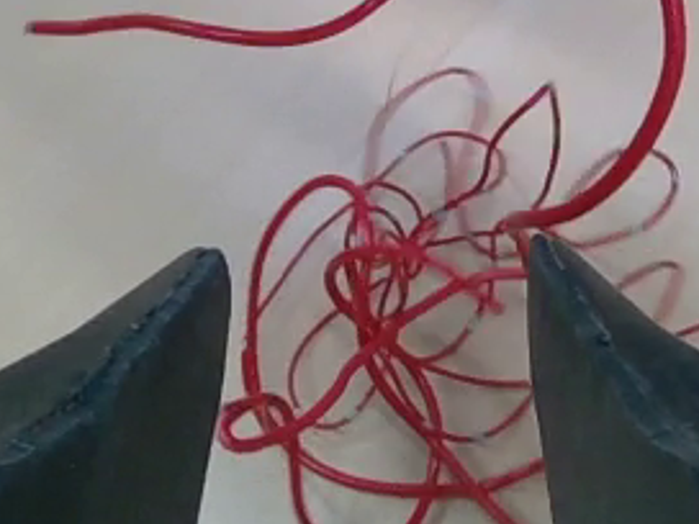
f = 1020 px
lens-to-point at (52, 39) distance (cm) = 34
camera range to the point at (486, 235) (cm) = 26
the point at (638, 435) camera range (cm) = 8
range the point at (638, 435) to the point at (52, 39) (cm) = 30
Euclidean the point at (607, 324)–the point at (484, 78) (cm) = 18
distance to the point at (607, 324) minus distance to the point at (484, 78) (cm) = -17
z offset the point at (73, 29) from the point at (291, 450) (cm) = 9
